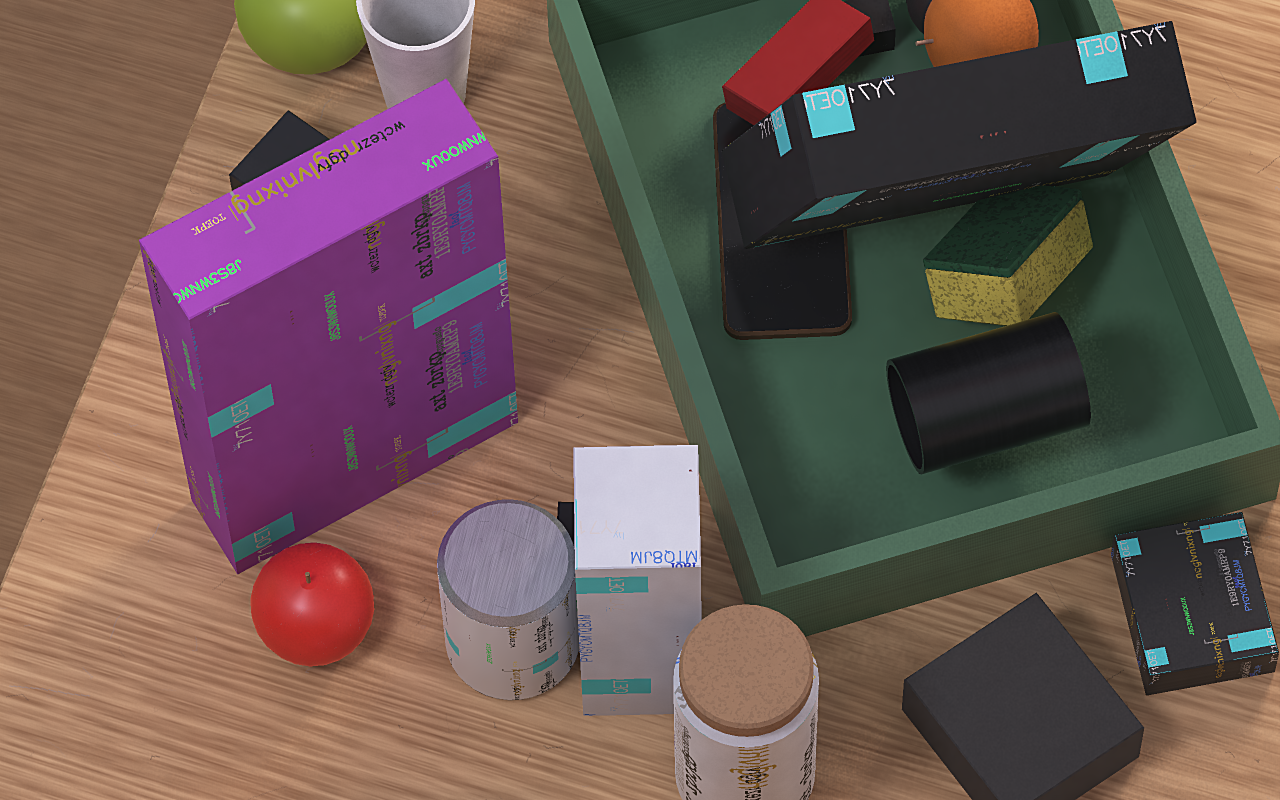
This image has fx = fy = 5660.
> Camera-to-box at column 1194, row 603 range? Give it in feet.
10.1 feet
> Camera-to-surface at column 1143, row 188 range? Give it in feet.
10.5 feet
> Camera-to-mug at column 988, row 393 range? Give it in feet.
10.0 feet
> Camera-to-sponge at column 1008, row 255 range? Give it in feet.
10.2 feet
